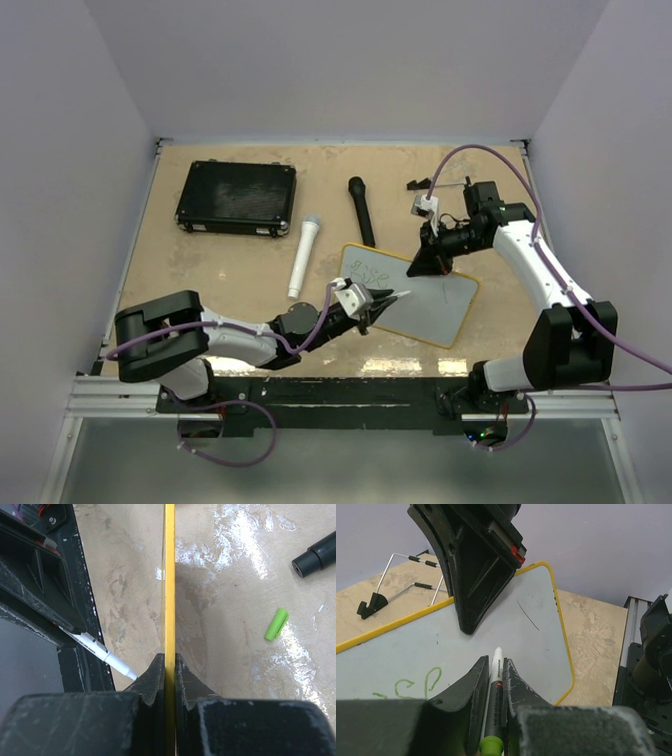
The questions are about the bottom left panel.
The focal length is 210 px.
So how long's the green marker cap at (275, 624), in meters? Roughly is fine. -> 0.04 m
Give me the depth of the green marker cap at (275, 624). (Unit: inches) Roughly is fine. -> 10 in
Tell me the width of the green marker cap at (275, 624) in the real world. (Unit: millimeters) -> 16 mm
